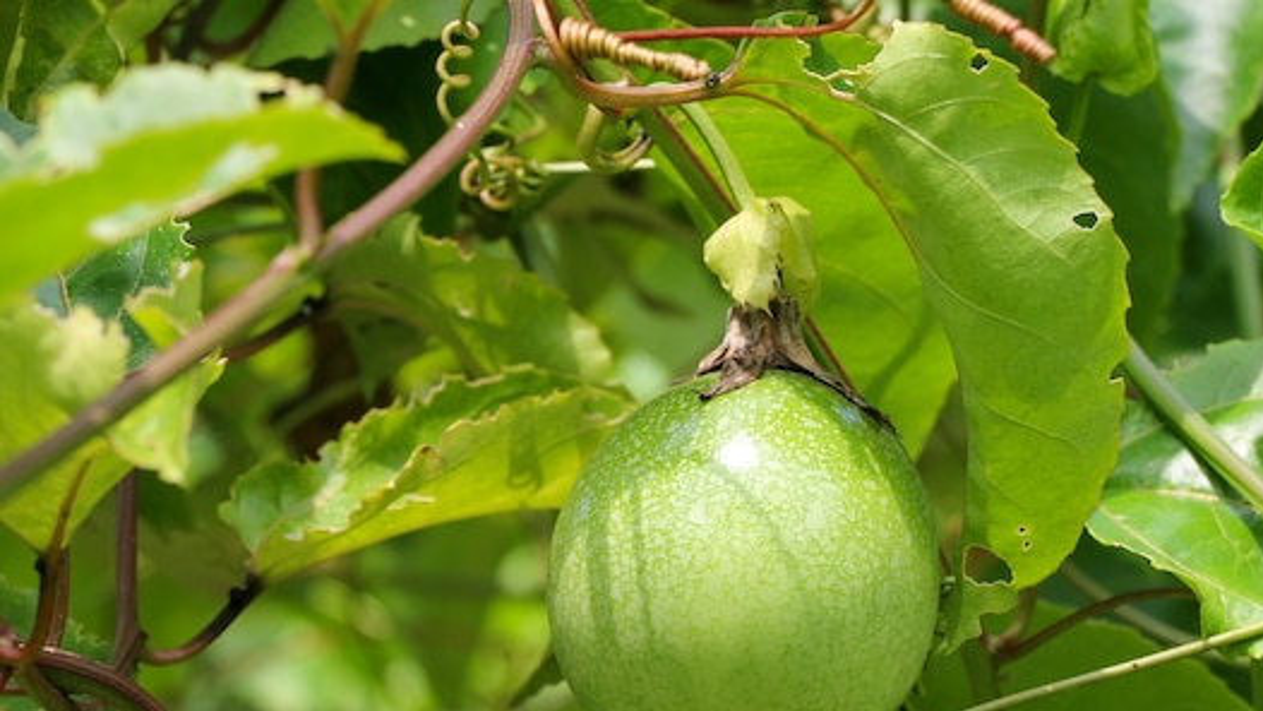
Measured point to point, the background leaf seen at 421,467 and the green passion fruit seen at 745,584 are 91 mm apart.
The breadth of the leaf with holes seen at 971,260 is about 46 mm.
